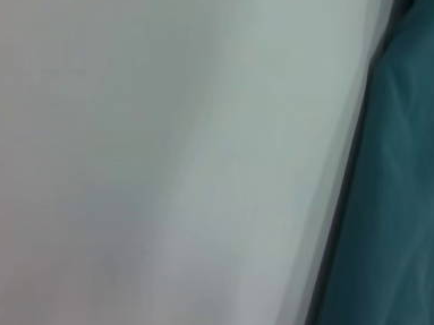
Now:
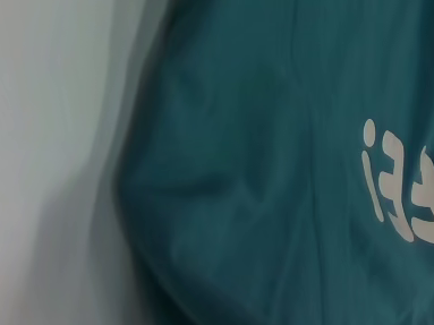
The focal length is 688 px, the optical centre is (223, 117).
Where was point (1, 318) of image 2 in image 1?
[296, 211]
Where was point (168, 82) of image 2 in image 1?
[393, 82]
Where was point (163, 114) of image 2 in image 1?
[389, 104]
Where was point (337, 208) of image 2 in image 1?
out of view
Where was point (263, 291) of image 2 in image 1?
[425, 276]
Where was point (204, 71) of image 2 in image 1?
[414, 82]
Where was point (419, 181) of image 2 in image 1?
out of view
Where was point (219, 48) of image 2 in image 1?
[424, 68]
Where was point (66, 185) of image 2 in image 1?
[332, 133]
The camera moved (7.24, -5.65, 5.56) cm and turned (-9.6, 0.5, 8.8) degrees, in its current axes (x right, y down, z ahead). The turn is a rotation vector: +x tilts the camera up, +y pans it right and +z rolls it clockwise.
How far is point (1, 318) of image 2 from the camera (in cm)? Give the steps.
Match in image 1: (296, 211)
Lens distortion: small
Without the rotation = (296, 211) rotated by (9.6, -0.5, -8.8) degrees = (294, 84)
Shift in x = 294 − 1 = 293 px
Pixels from centre = 294 − 223 = 71 px
Depth = (focal length × move right − pixels from centre × move ahead) / shift = (688 × 7.24 − 71 × 5.56) / 293 = (4981.12 − 394.76) / 293 = 4586.36 / 293 = 15.7 cm
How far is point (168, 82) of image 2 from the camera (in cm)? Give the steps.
Match in image 1: (393, 82)
Lens distortion: small
Without the rotation = (393, 82) rotated by (9.6, -0.5, -8.8) degrees = (374, -61)
Shift in x = 374 − 168 = 206 px
Pixels from centre = 374 − 223 = 151 px
Depth = (focal length × move right − pixels from centre × move ahead) / shift = (688 × 7.24 − 151 × 5.56) / 206 = (4981.12 − 839.56) / 206 = 4141.56 / 206 = 20.1 cm
